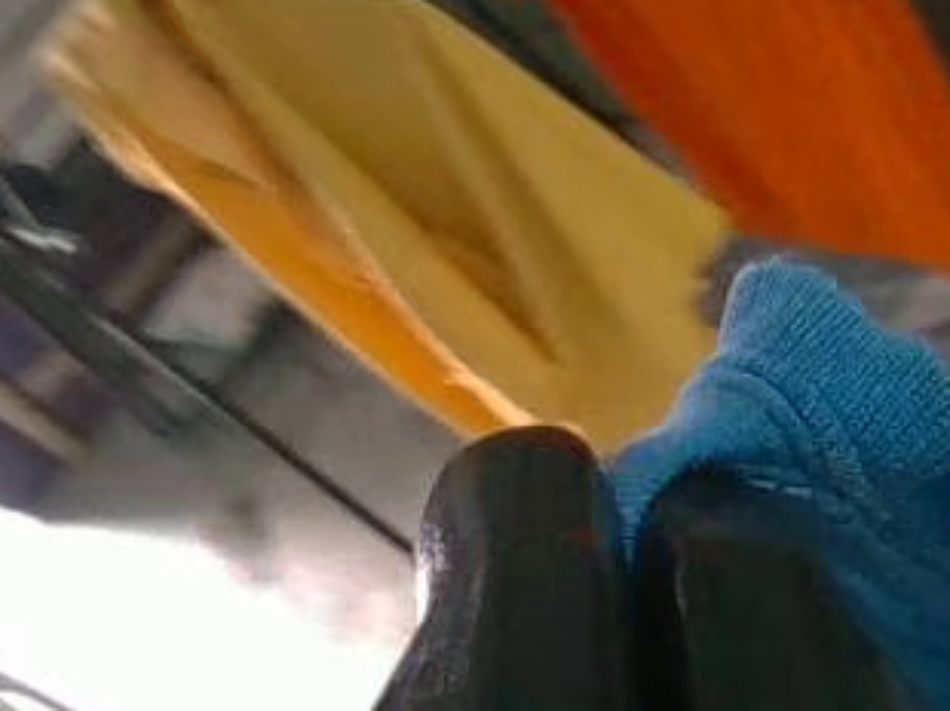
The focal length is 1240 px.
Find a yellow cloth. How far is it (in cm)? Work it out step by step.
Pixel: (479, 240)
Edges: (297, 305), (484, 43)
Apparent span = √((484 - 297)² + (305 - 43)²) = 322 px
True span ≈ 22.9 cm
Distance from the camera = focal length · true span / apparent span = 1240 · 22.9 / 322 = 88.2 cm
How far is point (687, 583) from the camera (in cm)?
7.6
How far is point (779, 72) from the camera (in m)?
1.045
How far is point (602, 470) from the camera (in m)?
0.094
